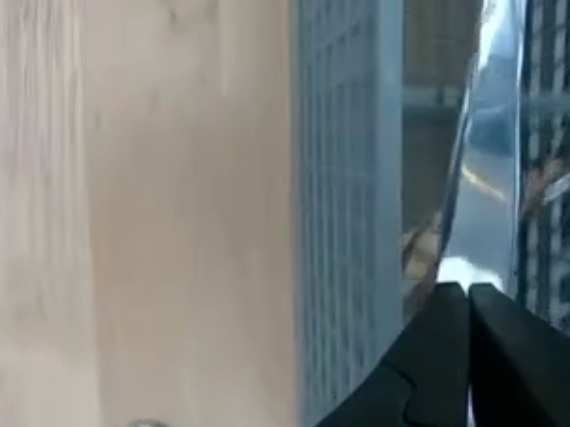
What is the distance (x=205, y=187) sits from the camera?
24.0cm

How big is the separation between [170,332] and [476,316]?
177mm

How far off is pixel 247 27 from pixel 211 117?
37 millimetres

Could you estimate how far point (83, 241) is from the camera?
0.236m

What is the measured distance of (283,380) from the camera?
25.4 cm

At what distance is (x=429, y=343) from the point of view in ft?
0.252

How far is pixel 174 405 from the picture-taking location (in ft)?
0.818

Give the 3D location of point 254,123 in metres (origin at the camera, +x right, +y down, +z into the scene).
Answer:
(-0.010, -0.035, 0.240)

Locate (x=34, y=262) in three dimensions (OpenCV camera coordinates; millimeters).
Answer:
(-86, 17, 235)

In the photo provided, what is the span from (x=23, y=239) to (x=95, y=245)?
0.075 feet

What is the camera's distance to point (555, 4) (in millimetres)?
223

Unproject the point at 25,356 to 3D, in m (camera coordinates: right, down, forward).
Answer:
(-0.090, 0.051, 0.238)

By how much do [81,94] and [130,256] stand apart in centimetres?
6.0

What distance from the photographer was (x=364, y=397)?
6.4 centimetres

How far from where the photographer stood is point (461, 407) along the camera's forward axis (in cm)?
6.1

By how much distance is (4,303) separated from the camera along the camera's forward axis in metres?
0.235

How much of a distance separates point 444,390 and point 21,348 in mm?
207

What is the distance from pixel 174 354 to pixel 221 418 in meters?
0.033
